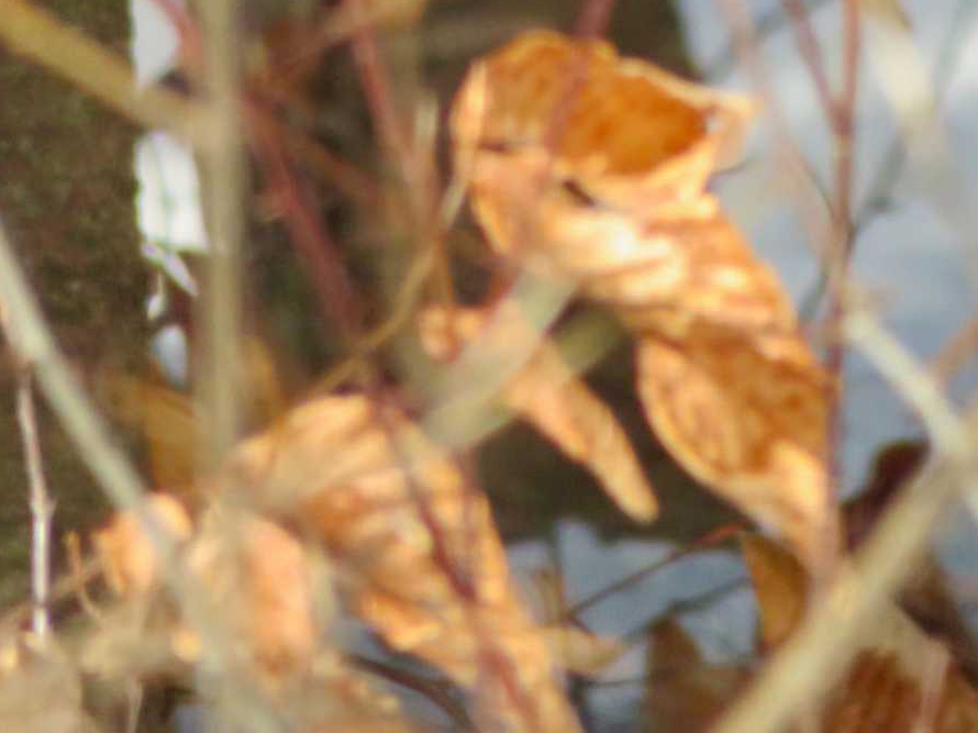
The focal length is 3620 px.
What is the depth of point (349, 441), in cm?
66.8
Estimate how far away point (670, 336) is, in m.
0.669
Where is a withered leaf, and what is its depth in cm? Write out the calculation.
Pixel: (655, 258)
Edges: (515, 42), (831, 556)
Apparent span = sqrt((831 - 515)**2 + (556 - 42)**2) = 603 px
Actual span ~ 11.0 cm
Distance = focal length * actual span / apparent span = 3620 * 11.0 / 603 = 66.0 cm
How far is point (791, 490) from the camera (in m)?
0.660
